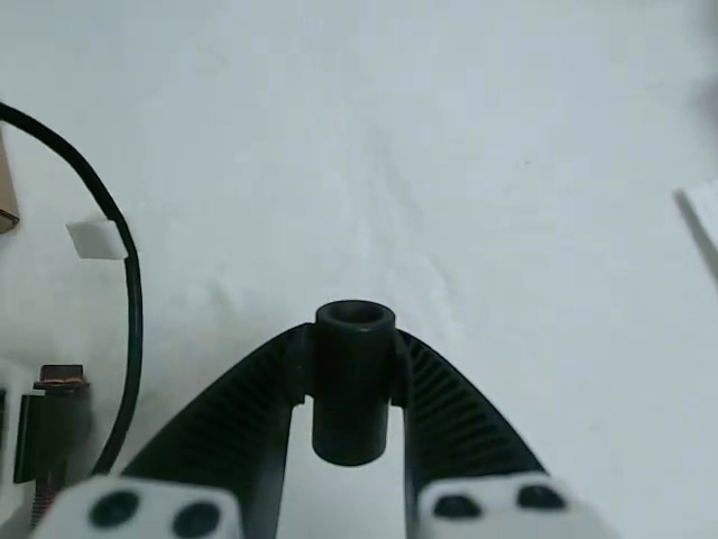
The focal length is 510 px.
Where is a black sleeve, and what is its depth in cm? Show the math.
Pixel: (353, 387)
Edge pixels: (360, 301), (360, 465)
Size in the image = 465 − 301 = 164 px
Real size ≈ 4.1 cm
Depth = focal length × real size ÷ size in the image = 510 × 4.1 ÷ 164 = 12.8 cm
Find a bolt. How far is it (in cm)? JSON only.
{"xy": [56, 387], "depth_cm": 19.3}
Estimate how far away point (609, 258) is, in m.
0.19
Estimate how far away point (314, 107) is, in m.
0.22
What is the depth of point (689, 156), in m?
0.19
